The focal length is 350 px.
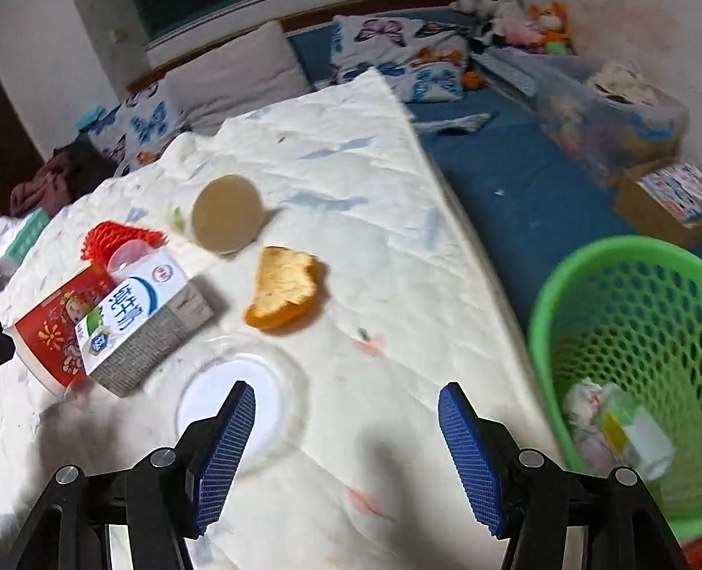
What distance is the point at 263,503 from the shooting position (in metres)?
0.158

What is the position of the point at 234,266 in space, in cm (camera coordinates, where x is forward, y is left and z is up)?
(29.2, 10.1, 1.6)

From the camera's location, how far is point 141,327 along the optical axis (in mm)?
213

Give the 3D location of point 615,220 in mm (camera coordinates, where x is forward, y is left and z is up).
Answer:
(620, -597, 152)

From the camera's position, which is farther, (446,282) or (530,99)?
(530,99)

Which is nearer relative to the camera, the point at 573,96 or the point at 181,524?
the point at 181,524

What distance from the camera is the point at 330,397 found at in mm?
195

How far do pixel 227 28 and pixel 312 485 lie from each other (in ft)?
8.075

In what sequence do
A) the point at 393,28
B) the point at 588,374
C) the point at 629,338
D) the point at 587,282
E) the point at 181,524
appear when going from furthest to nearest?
the point at 393,28 > the point at 588,374 > the point at 629,338 > the point at 587,282 > the point at 181,524

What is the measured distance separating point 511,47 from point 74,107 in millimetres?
2280

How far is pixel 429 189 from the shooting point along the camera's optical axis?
0.995ft

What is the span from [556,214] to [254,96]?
1.271 meters

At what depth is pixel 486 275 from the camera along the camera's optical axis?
231mm

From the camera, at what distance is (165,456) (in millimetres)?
69

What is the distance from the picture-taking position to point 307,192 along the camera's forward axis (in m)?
0.343

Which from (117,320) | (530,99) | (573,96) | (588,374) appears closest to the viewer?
(117,320)

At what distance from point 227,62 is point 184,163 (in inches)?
43.79

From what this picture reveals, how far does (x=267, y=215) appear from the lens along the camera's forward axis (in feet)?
1.084

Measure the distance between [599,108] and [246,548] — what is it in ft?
3.102

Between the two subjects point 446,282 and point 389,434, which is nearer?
point 389,434

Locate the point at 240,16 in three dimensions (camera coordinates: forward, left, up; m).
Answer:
(1.662, 0.684, 1.710)

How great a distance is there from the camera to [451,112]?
1.116 meters

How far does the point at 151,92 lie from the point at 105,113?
0.479 m
